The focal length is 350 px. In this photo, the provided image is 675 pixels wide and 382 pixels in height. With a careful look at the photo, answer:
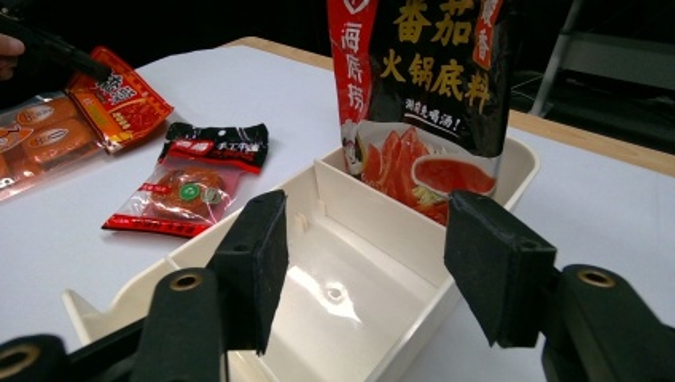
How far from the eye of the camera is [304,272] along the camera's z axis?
0.251 metres

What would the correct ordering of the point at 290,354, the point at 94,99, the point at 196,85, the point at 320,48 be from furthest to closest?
the point at 320,48, the point at 196,85, the point at 94,99, the point at 290,354

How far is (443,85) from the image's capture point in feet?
0.575

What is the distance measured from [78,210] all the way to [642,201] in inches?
19.75

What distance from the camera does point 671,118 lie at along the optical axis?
61.41 inches

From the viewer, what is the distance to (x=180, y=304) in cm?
6.1

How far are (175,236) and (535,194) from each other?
310 mm

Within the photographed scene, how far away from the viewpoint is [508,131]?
38.1cm

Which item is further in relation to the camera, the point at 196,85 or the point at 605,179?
the point at 196,85

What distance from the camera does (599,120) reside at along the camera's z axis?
5.195 feet

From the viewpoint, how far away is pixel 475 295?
84 mm

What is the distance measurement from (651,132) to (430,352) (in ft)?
6.125

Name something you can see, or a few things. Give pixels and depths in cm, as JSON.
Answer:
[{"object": "cream plastic divided tray", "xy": [374, 269], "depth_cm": 25.0}]

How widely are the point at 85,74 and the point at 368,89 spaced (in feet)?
1.317

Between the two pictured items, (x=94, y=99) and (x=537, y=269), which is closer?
(x=537, y=269)

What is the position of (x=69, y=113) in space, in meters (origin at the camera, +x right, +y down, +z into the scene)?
(-0.329, -0.097, 0.422)

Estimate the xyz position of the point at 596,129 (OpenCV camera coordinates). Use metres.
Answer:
(1.159, -0.279, 1.527)

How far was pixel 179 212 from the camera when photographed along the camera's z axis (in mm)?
289
